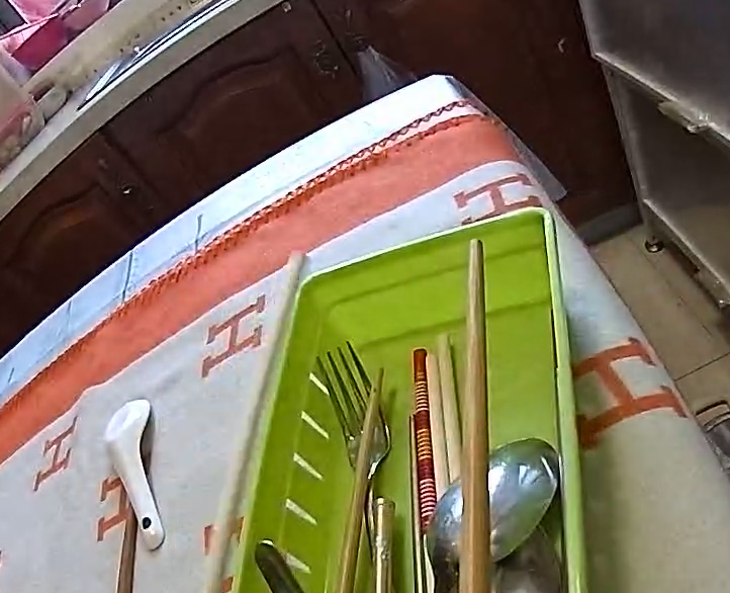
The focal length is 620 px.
Measured from the camera, the spot at pixel (285, 233) is 16.9 inches away.
When the spot at pixel (100, 436) and the spot at pixel (329, 451) are compared by camera distance, the farther is the spot at pixel (100, 436).
Of the spot at pixel (674, 526) and the spot at pixel (524, 177), the one sitting further away is the spot at pixel (524, 177).
